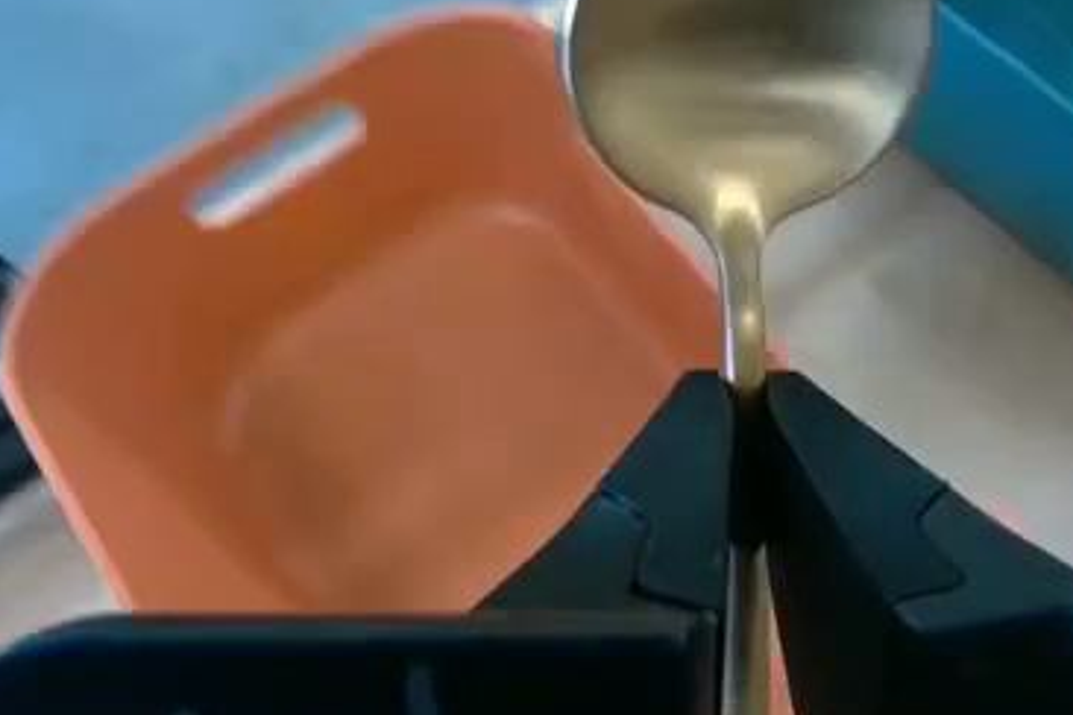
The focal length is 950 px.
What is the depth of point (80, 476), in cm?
18.8
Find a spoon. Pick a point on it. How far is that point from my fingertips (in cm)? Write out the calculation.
Where the fingertips would meet: at (742, 421), depth ~ 11.0 cm
Spoon: at (749, 13), depth ~ 10.2 cm
Ahead = object depth - fingertip depth = 10.2 - 11.0 = -0.8 cm
Right of the fingertips ~ 0.0 cm
Down from the fingertips ~ -4.5 cm
Distance = sqrt(ahead**2 + right**2 + down**2) = sqrt((-0.8)**2 + 0.0**2 + (-4.5)**2) = 4.6 cm
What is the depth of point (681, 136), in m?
0.103
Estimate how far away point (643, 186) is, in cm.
10.2
